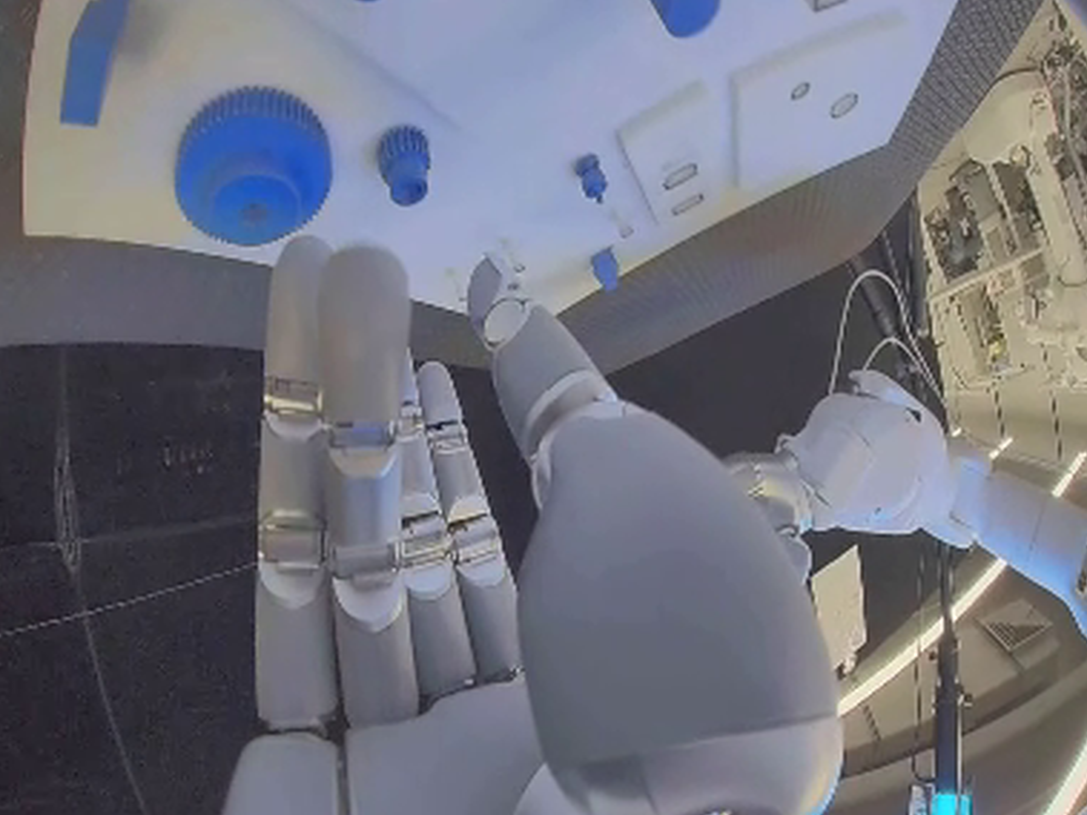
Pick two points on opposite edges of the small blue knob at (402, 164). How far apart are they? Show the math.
Physical size: about 2.7 cm
Edges: (402, 127), (402, 205)
Size in pixels = 205 - 127 = 78 px
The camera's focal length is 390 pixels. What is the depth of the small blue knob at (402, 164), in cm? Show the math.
Depth = focal length * physical size / size in pixels = 390 * 2.7 / 78 = 13.5 cm
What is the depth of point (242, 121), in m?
0.082
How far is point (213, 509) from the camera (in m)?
0.488
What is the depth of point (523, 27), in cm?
10.5
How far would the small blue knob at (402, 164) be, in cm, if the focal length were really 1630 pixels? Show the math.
Depth = focal length * physical size / size in pixels = 1630 * 2.7 / 78 = 56.4 cm
